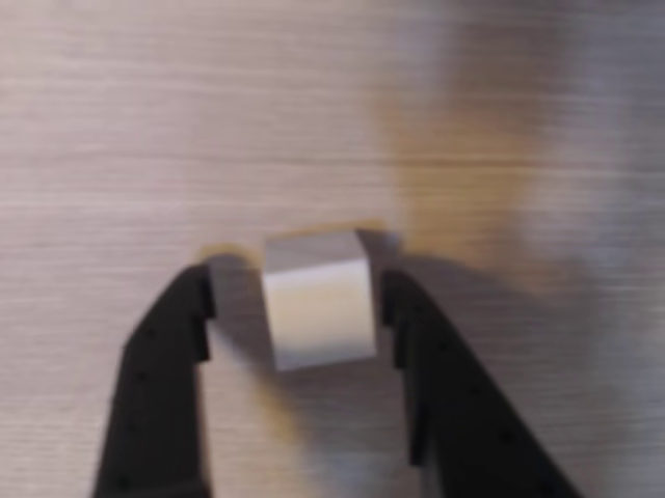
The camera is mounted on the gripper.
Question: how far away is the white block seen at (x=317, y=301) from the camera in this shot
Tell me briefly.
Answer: Measured from the camera, the white block seen at (x=317, y=301) is 99mm away.

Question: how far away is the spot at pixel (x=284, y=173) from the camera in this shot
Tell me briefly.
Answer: Measured from the camera, the spot at pixel (x=284, y=173) is 112mm away.

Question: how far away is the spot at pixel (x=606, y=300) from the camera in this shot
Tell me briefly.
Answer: Measured from the camera, the spot at pixel (x=606, y=300) is 132mm away.

